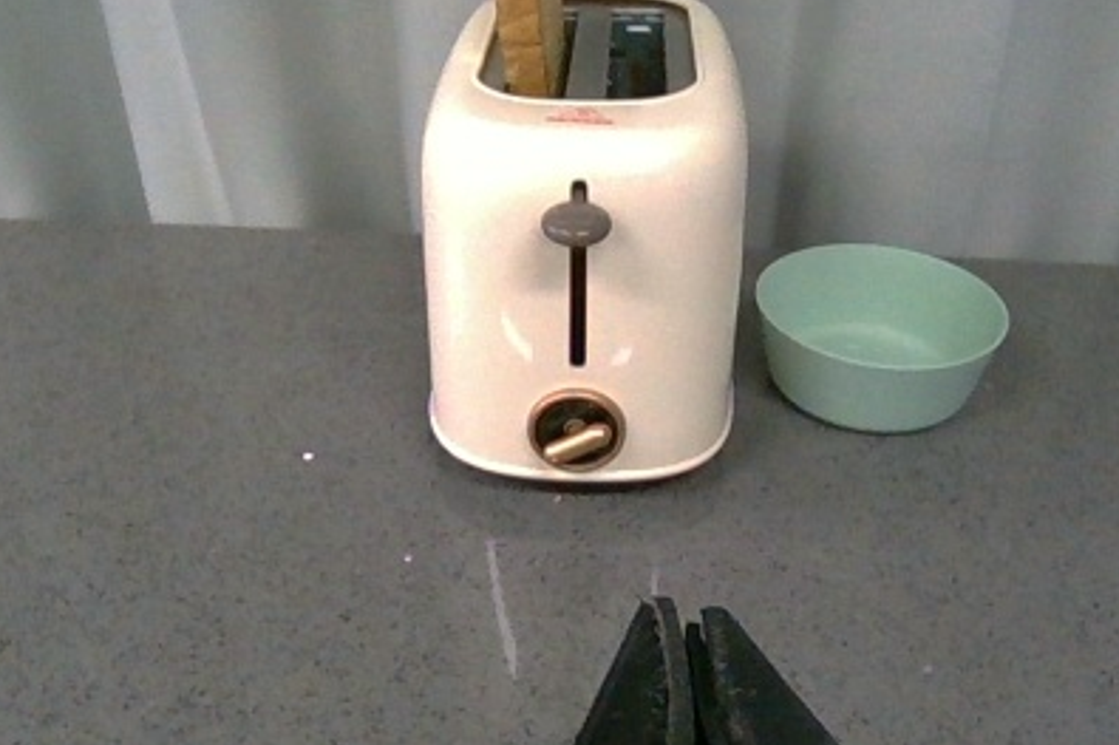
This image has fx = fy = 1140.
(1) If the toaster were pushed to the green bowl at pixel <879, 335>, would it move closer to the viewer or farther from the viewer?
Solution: Farther
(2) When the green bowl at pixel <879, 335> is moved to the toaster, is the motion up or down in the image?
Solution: Up
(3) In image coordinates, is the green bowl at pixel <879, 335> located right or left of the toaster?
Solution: Right
